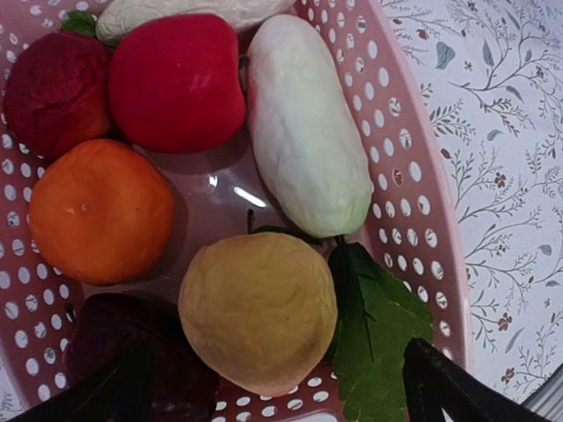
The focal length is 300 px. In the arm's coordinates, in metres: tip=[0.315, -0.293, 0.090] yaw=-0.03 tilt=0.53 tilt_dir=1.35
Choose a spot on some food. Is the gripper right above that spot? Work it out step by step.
Food: at (257, 302)
Going straight down, the gripper lands at: (276, 346)
Error right in the picture ≈ -0.007 m
Error up in the picture ≈ 0.018 m
Picture right, in the arm's axes = (cos(yaw), sin(yaw)) = (cos(-0.03), sin(-0.03)) = (1.000, -0.030)
Picture up, in the arm's axes = (-sin(yaw), cos(yaw)) = (0.030, 1.000)
Move = error right · picture right + error up · picture up = -0.007 · (1.000, -0.030) + 0.018 · (0.030, 1.000) = (-0.006, 0.018) m
Goal = tip + move = (0.315, -0.293) + (-0.006, 0.018) = (0.309, -0.275) m
Length of the move = √((-0.006)² + 0.018²) = 0.019 m
Lined up (within 0.02 m)? 0.019 < 0.02, so yes
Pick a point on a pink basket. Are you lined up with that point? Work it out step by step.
Pink basket: at (411, 235)
Going straight down, the gripper lands at: (276, 346)
Error right in the picture ≈ 0.067 m
Error up in the picture ≈ 0.041 m
Picture right, in the arm's axes = (cos(yaw), sin(yaw)) = (cos(-0.03), sin(-0.03)) = (1.000, -0.030)
Picture up, in the arm's axes = (-sin(yaw), cos(yaw)) = (0.030, 1.000)
Move = error right · picture right + error up · picture up = 0.067 · (1.000, -0.030) + 0.041 · (0.030, 1.000) = (0.068, 0.039) m
Goal = tip + move = (0.315, -0.293) + (0.068, 0.039) = (0.383, -0.254) m
Length of the move = √(0.068² + 0.039²) = 0.078 m
Lined up (within 0.02 m)? 0.078 ≥ 0.02, so no
